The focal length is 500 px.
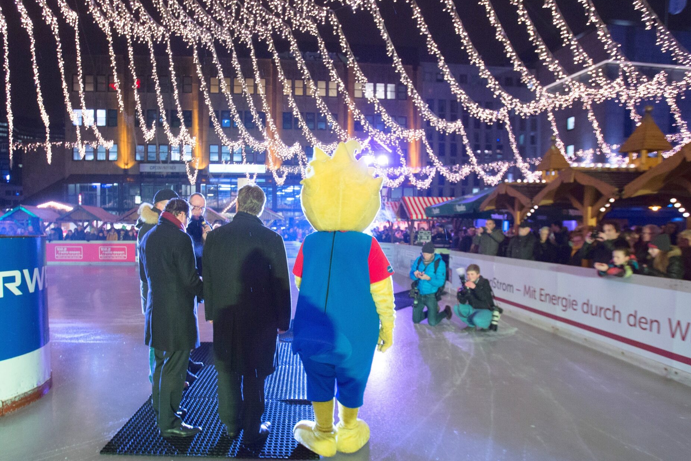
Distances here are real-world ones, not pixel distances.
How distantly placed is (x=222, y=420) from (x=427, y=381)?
7.91 ft

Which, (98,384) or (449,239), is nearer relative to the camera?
(98,384)

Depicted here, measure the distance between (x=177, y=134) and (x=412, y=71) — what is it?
21724 millimetres

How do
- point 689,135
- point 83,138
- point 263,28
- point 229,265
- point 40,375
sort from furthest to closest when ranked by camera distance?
point 83,138, point 689,135, point 263,28, point 40,375, point 229,265

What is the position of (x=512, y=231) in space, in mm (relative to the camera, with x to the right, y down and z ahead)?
(5759, 45, 18358)

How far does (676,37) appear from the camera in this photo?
34853 millimetres

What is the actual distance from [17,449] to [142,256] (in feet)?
5.18

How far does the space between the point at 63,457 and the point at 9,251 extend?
180 centimetres

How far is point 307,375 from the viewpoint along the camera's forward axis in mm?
3275

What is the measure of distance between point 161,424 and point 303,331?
1254 mm

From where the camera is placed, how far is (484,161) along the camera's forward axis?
203 feet

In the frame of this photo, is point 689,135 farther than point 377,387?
Yes

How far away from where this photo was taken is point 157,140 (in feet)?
124

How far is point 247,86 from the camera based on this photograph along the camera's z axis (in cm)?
3938

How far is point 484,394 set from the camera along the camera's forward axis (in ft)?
16.0

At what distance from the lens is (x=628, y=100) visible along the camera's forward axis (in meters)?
31.4

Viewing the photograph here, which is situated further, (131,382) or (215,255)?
(131,382)

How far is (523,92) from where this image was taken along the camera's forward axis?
56038 millimetres

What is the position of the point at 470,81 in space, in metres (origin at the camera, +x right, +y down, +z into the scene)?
(13.00, -15.72, 55.52)

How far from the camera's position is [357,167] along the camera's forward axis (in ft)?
11.8

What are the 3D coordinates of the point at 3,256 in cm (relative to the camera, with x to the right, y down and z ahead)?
(-281, 21, 385)

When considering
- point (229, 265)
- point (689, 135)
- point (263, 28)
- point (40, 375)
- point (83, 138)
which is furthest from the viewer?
point (83, 138)

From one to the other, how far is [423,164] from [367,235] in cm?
4549
